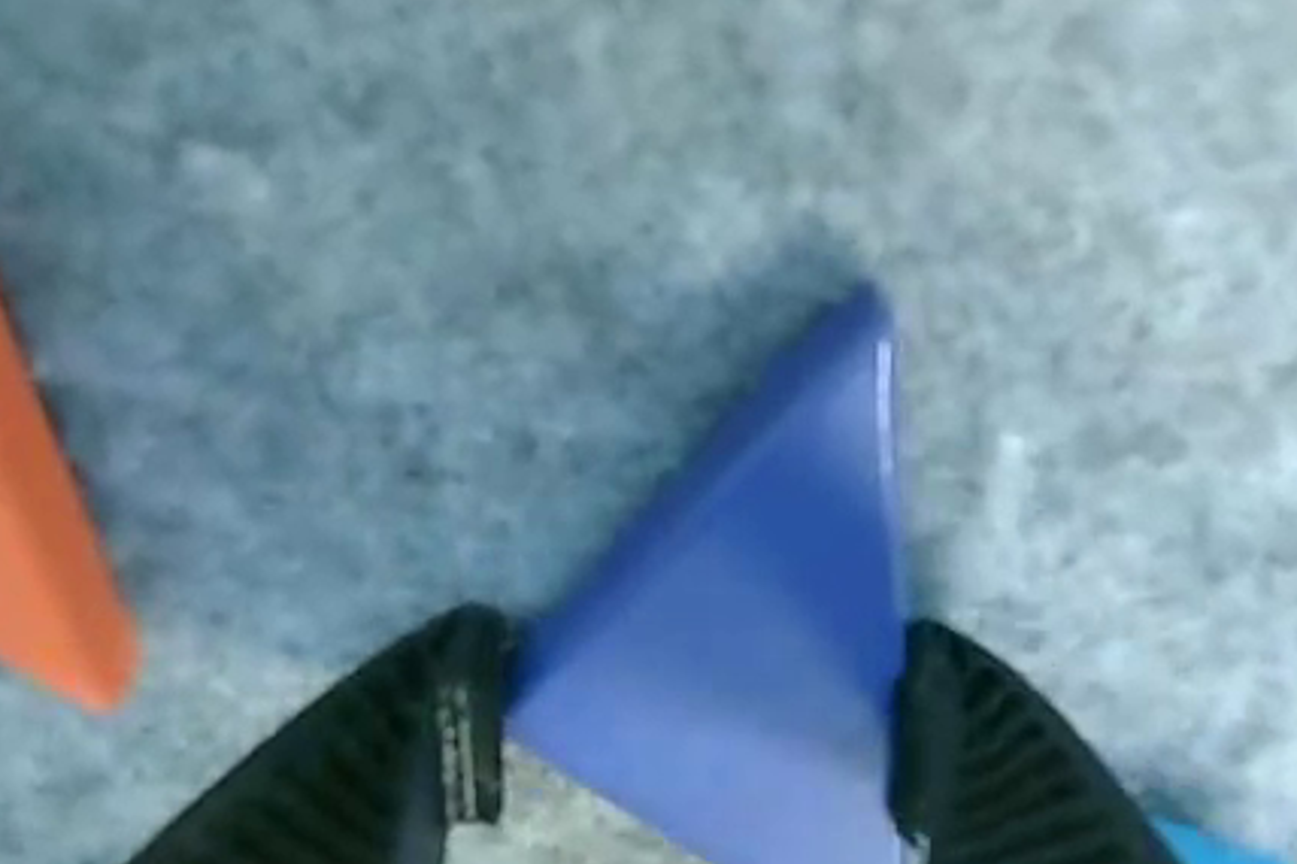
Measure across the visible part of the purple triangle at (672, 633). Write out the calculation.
Physical size ≈ 3.1 cm
Edges: (531, 635), (900, 631)
Apparent size = sqrt((900 - 531)^2 + (635 - 631)^2) = 369 px
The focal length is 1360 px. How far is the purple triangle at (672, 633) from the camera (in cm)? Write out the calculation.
Depth = focal length * physical size / apparent size = 1360 * 3.1 / 369 = 11.4 cm
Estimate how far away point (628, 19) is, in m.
0.097
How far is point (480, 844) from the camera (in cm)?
13.0
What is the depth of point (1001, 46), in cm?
9.8
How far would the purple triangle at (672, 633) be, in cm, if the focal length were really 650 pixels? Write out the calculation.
Depth = focal length * physical size / apparent size = 650 * 3.1 / 369 = 5.5 cm
